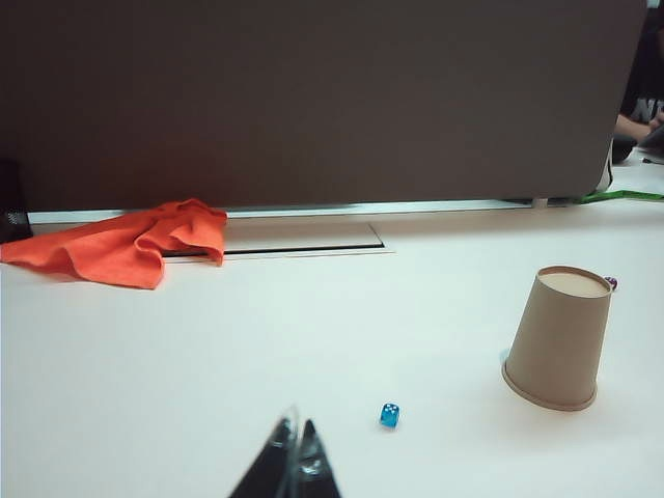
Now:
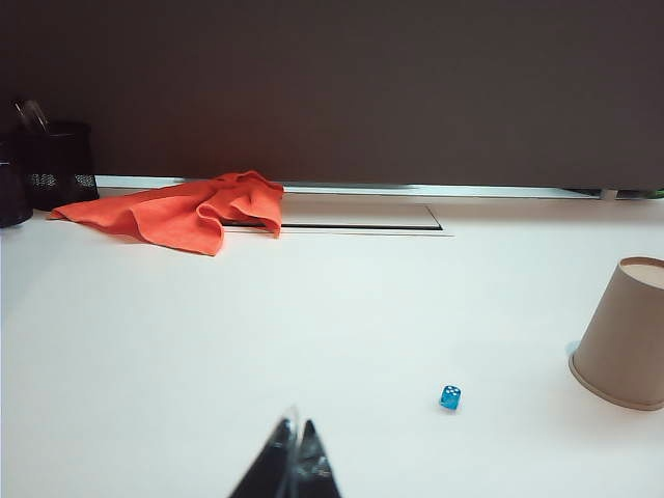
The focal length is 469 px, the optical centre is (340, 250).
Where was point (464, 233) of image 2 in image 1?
[405, 249]
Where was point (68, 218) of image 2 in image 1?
[1, 259]
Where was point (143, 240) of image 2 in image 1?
[79, 277]
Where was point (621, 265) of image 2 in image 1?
[539, 275]
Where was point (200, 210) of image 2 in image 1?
[139, 242]
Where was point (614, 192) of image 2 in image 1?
[545, 200]
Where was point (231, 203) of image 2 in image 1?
[172, 234]
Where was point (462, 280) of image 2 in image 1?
[402, 296]
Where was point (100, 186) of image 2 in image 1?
[34, 223]
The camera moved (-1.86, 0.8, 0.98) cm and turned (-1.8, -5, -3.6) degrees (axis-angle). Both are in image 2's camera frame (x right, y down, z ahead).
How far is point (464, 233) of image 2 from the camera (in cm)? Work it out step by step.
In image 1: (405, 249)
Lens distortion: small
With the camera's turn undone = (405, 249) rotated by (1.8, 5, 3.6) degrees = (448, 240)
Disparity in x = 448 - 464 = -16 px
Pixels from centre = 448 - 340 = 108 px
Depth = (focal length * move right - pixels from centre * move ahead) / disparity = (469 * (-1.86) - 108 * 0.98) / (-16) = (-872.34 - 105.84) / (-16) = -978.18 / (-16) = 61.1 cm
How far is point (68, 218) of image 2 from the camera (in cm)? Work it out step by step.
In image 1: (1, 259)
Lens distortion: small
With the camera's turn undone = (1, 259) rotated by (1.8, 5, 3.6) degrees = (60, 225)
Disparity in x = 60 - 68 = -8 px, too small to triangulate
Depth ~ 58.3 cm
